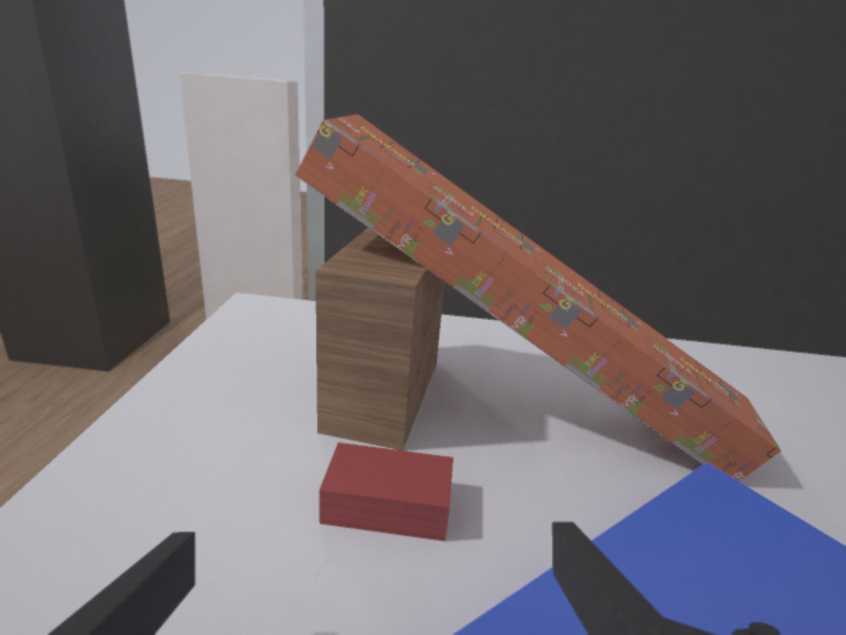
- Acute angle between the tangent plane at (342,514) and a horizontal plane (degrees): 90
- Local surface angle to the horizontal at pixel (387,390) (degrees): 90
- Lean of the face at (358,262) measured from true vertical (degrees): 90
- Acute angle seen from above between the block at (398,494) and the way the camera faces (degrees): 86
